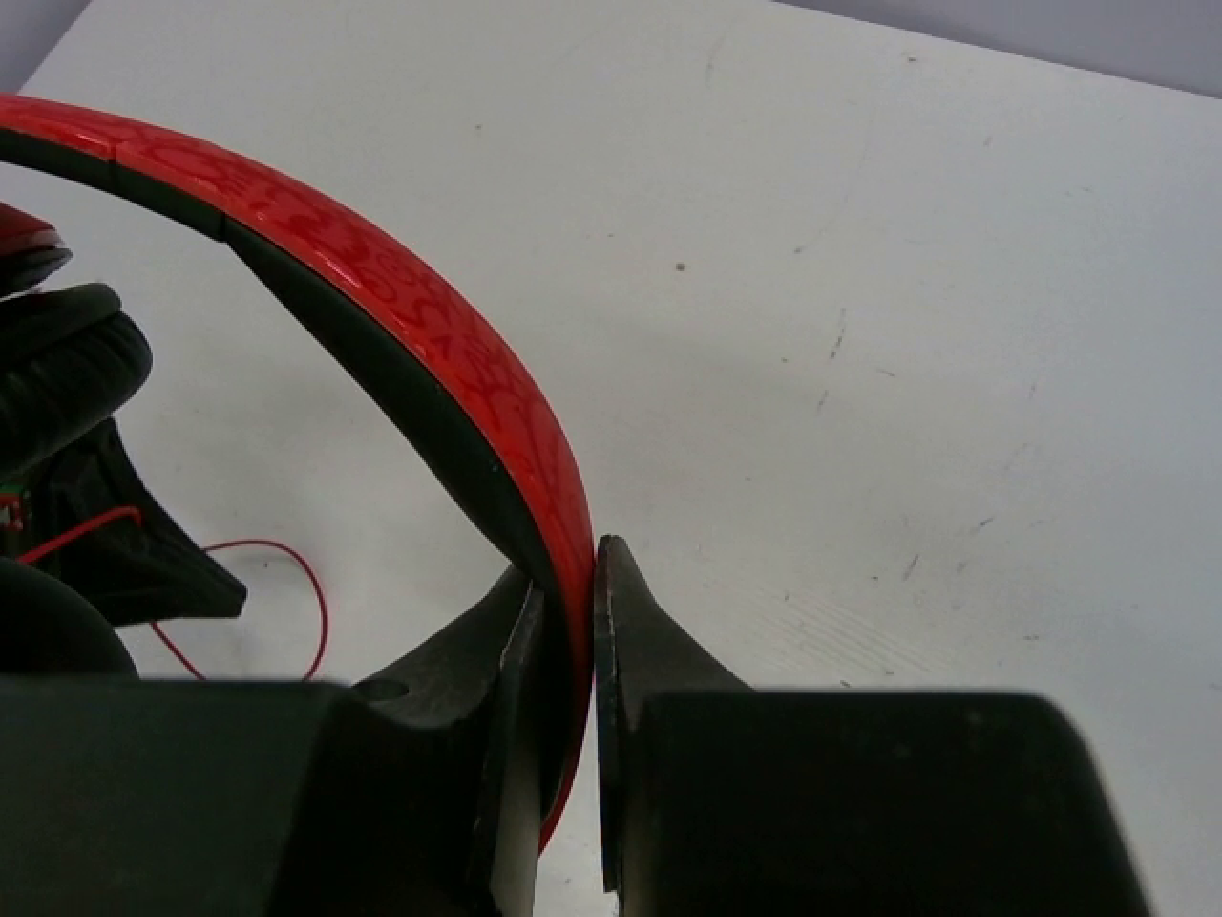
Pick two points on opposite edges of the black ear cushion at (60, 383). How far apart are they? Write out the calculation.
Actual size ≈ 1.5 cm
Endpoints: (42, 349), (85, 430)
Apparent size = sqrt((85 - 42)^2 + (430 - 349)^2) = 92 px
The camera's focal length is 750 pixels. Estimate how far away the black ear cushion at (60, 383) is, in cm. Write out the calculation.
Distance from the camera = focal length * actual size / apparent size = 750 * 1.5 / 92 = 12.2 cm
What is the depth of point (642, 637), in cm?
10.1
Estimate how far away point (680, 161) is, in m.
0.502
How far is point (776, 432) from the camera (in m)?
0.427
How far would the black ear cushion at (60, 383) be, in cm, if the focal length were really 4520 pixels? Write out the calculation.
Distance from the camera = focal length * actual size / apparent size = 4520 * 1.5 / 92 = 73.7 cm
